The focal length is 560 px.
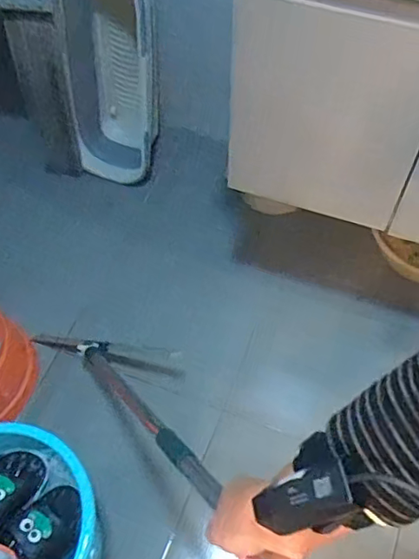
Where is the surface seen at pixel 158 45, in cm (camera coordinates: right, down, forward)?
(-11.5, -52.4, 128.9)

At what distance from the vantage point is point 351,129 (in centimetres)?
82.2

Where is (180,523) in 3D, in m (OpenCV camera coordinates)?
(-0.056, 0.466, 1.054)

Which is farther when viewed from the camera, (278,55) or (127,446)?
(127,446)

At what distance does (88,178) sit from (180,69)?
38.2cm

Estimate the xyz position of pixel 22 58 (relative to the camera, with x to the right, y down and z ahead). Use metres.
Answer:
(-0.423, -0.499, 1.301)

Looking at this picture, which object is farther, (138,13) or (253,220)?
(253,220)

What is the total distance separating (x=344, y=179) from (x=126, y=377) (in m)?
0.620

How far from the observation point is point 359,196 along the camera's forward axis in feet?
2.954

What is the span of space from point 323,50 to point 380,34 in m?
0.076

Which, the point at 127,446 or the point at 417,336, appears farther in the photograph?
the point at 417,336

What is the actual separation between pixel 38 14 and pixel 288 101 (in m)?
0.685

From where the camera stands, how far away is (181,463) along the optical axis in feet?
1.947

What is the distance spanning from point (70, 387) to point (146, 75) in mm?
743

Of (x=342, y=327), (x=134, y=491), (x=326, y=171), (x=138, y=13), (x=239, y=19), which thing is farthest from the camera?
(x=342, y=327)

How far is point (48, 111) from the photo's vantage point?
1.409m

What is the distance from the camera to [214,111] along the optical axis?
139.1cm

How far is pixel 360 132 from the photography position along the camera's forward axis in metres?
0.820

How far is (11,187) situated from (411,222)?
1031 millimetres

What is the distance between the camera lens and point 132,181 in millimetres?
1520

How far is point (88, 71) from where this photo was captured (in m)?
1.356

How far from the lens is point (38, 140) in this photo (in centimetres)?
144.5

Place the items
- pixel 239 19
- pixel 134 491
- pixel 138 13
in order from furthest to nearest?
pixel 138 13 → pixel 134 491 → pixel 239 19
